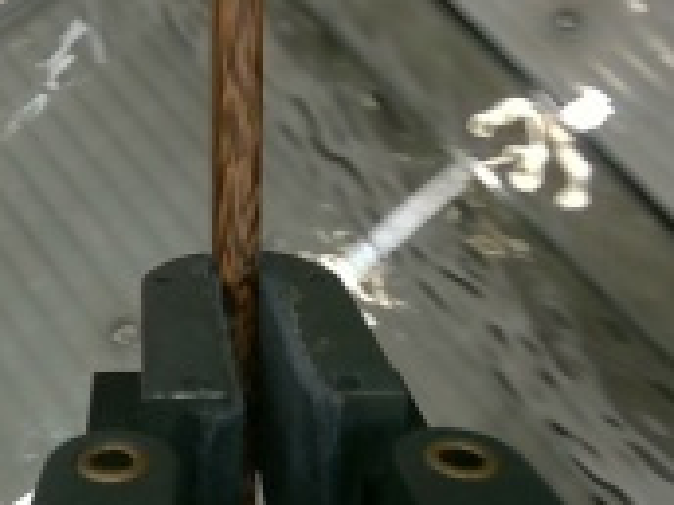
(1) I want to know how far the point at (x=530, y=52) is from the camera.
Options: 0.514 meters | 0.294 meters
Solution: 0.294 meters
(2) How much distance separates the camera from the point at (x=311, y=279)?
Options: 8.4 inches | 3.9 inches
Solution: 3.9 inches
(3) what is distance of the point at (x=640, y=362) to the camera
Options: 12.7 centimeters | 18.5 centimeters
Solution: 18.5 centimeters
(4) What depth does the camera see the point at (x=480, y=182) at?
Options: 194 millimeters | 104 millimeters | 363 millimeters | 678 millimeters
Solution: 194 millimeters
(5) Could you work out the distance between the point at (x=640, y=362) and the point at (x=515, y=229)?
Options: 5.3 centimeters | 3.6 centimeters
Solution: 3.6 centimeters
